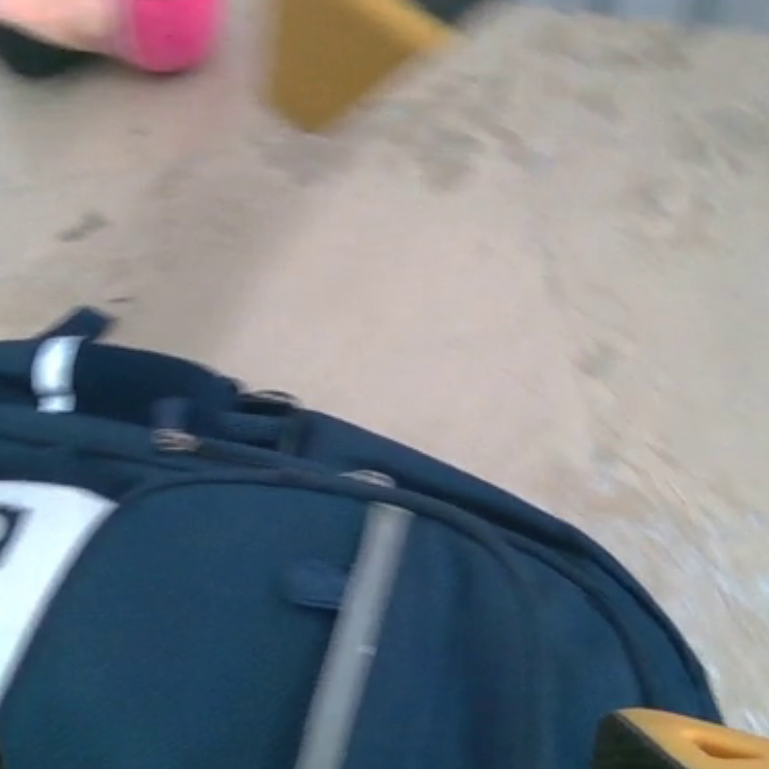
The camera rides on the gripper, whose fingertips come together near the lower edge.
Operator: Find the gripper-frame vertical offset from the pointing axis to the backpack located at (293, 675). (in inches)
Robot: down 2.8 inches
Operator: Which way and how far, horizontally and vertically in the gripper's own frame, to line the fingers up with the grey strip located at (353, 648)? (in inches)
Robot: right 0.6 inches and down 2.5 inches
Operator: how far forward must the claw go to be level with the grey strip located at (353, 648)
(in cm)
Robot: 10.0 centimeters
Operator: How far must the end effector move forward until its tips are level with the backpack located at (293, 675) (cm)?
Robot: 9.8 centimeters
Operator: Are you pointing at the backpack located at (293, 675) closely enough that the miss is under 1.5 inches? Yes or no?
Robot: no
